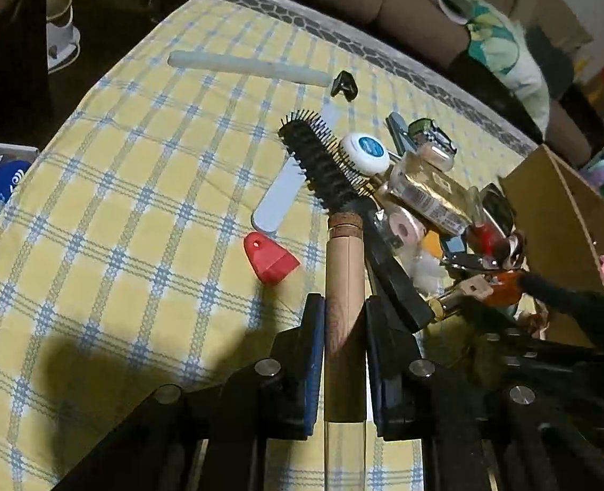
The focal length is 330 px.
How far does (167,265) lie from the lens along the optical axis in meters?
0.176

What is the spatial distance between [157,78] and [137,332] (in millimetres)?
205

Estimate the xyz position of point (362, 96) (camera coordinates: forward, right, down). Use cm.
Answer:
(34.0, 6.6, -16.8)

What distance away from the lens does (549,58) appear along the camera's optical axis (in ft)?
3.388

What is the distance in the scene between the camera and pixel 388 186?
0.253 metres

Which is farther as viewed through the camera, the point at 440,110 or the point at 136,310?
the point at 440,110

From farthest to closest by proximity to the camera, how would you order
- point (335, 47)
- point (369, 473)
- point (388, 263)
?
point (335, 47) > point (388, 263) > point (369, 473)

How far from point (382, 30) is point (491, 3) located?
81.5 centimetres

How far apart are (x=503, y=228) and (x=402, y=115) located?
0.177 meters

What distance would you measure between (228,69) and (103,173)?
159 millimetres

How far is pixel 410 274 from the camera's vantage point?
0.236 meters

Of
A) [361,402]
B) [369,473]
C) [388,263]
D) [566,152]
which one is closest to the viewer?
[361,402]

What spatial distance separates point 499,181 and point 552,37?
144.8 cm

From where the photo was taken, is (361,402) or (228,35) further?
(228,35)

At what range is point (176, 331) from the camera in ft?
0.532

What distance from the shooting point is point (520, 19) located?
39.55 inches

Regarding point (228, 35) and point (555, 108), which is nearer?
point (228, 35)

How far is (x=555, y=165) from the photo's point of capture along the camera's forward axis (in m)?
0.306

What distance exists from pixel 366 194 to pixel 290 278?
0.103 meters

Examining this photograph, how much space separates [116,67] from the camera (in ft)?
0.730

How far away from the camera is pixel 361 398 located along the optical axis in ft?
0.329

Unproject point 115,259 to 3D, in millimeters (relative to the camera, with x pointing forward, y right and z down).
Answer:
(164, -106, 10)

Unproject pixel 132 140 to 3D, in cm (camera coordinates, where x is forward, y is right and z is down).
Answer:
(20.1, -12.2, -7.0)
